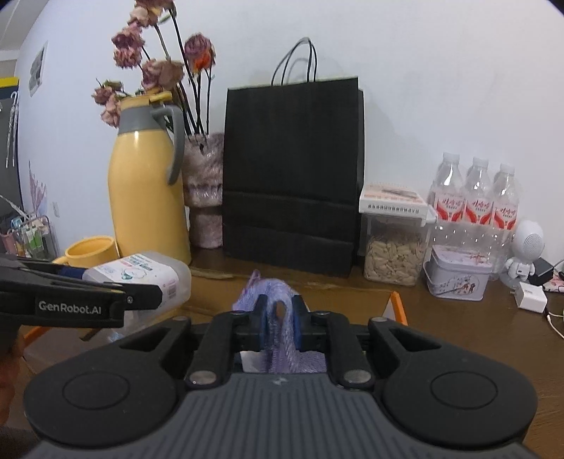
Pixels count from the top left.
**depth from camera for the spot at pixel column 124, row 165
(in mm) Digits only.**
356

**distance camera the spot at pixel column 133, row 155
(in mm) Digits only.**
357

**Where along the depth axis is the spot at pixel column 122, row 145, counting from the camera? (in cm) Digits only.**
35.7

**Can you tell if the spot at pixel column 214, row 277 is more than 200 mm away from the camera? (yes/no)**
Yes.

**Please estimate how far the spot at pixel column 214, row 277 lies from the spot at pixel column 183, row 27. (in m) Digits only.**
0.680

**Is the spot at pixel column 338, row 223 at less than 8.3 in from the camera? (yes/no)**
No.

